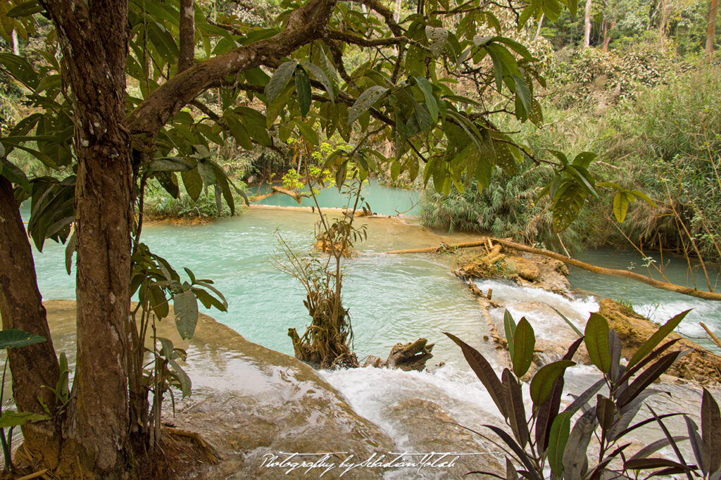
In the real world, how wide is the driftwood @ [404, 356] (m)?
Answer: 0.26 metres
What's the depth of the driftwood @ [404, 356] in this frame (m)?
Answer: 4.31 metres
